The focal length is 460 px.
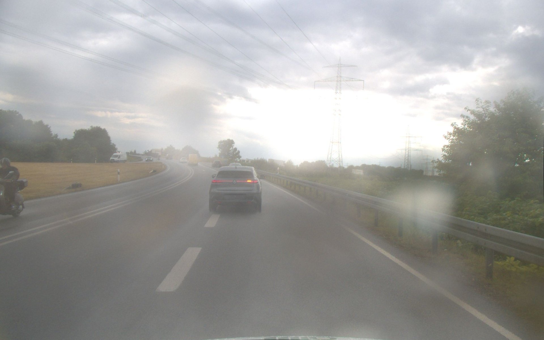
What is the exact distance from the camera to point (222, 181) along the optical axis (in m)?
14.0

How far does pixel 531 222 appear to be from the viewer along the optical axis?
33.1 feet

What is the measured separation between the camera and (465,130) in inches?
641

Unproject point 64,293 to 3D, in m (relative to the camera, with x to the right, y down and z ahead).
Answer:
(-2.66, 1.50, 5.74)

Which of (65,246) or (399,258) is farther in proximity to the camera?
(65,246)

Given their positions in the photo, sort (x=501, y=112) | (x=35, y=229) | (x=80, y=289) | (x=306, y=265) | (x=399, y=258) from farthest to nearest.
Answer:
1. (x=501, y=112)
2. (x=35, y=229)
3. (x=399, y=258)
4. (x=306, y=265)
5. (x=80, y=289)

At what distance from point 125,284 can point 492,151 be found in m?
12.8

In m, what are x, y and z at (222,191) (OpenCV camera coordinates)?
(-1.63, 0.72, 13.98)

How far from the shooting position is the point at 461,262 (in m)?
7.70

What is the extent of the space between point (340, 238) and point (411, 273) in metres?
3.30

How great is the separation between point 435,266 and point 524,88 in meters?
11.8

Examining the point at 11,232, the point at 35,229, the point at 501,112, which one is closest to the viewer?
the point at 11,232

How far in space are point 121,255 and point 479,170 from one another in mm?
12218

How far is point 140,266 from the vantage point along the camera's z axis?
7.11m

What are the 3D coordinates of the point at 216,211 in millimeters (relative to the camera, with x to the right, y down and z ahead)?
(-1840, 1279, 13991)

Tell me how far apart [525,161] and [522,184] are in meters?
2.03

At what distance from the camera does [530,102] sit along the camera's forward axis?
1572 cm

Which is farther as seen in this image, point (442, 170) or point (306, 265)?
point (442, 170)

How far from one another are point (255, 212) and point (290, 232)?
11.0 feet

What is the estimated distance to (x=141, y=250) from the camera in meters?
8.56

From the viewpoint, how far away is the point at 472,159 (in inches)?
575

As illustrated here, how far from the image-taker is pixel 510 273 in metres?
7.05

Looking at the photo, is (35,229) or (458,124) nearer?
(35,229)
